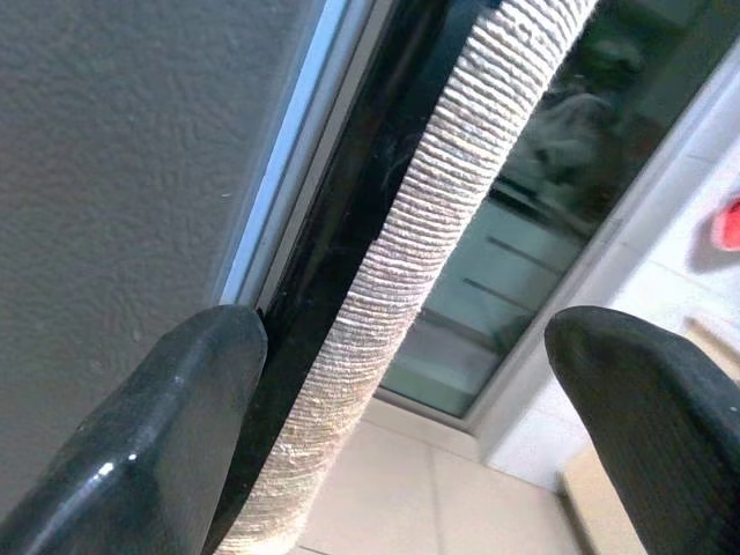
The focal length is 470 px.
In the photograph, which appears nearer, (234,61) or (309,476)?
(234,61)

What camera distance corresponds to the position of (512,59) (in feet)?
0.255

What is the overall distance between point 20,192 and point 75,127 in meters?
0.021

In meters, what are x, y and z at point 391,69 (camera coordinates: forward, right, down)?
(0.076, 0.003, -0.034)

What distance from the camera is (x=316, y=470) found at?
0.117 metres

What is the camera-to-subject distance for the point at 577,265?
3.829ft

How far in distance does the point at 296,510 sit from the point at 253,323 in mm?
59

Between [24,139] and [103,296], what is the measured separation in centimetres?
3.4

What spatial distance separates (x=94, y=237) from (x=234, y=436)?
50 mm

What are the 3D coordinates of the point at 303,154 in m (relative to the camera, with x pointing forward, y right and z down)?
(0.089, -0.013, -0.024)

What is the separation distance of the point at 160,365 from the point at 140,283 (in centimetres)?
4.2

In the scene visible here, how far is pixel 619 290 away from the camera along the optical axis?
1076 millimetres

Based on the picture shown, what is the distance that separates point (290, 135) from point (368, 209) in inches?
0.81

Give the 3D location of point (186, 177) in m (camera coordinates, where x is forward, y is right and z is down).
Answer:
(0.094, -0.037, -0.021)

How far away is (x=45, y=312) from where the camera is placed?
0.350ft

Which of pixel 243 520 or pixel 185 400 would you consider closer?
pixel 185 400

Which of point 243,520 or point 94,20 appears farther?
point 243,520

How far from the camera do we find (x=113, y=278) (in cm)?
10.2

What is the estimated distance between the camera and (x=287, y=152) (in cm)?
8.9

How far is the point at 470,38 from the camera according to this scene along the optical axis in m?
0.073

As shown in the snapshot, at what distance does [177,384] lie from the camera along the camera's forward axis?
65 mm
